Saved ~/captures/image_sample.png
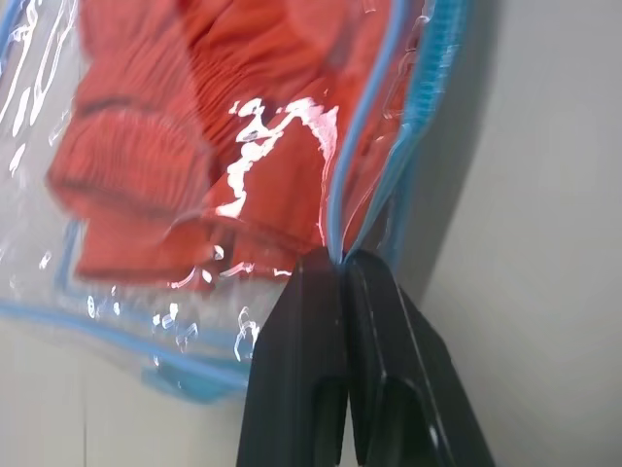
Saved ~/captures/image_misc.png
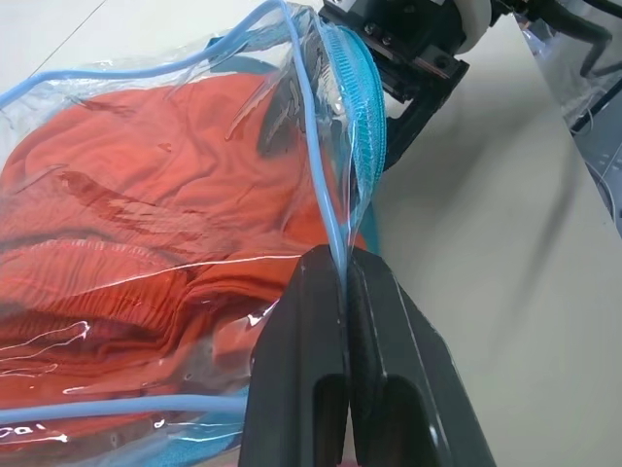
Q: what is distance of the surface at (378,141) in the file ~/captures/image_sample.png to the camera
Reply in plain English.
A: It's 90 mm away.
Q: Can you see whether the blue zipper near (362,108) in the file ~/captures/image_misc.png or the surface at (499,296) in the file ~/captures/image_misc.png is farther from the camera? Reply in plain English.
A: The surface at (499,296) in the file ~/captures/image_misc.png, by depth.
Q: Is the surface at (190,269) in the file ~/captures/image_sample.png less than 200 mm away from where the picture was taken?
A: Yes.
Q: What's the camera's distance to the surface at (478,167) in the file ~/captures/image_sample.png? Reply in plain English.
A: 101 mm or so.
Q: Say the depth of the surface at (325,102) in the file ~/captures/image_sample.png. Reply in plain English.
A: Depth: 106 mm.
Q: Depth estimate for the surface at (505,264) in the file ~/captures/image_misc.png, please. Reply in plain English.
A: The depth is 178 mm.
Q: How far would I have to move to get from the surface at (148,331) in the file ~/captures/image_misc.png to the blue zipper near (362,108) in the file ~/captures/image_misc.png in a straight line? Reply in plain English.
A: Around 95 mm.
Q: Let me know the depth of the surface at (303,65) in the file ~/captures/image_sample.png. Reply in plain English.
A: Looks like 114 mm.
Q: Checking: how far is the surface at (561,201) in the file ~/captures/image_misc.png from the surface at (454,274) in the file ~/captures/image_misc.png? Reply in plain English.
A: Around 75 mm.
